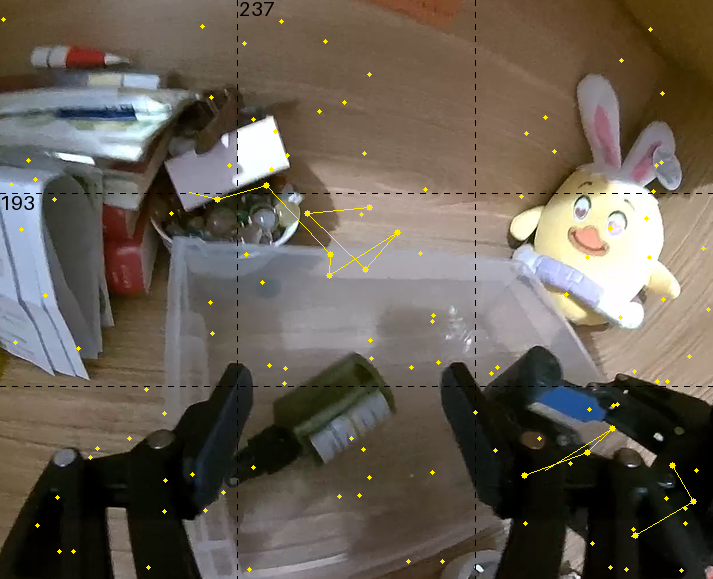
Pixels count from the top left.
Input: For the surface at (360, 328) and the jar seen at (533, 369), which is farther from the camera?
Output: the surface at (360, 328)
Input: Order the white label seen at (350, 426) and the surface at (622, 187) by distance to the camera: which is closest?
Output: the white label seen at (350, 426)
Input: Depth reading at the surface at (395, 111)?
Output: 0.271 meters
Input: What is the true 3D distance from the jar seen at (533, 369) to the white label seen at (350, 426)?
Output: 0.095 meters
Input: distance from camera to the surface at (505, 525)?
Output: 0.182 meters
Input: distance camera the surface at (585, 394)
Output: 0.158 meters
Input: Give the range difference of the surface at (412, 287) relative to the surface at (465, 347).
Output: -0.044 meters
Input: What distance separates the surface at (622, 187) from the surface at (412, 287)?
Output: 0.265 meters
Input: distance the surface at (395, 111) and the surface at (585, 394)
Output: 0.255 meters
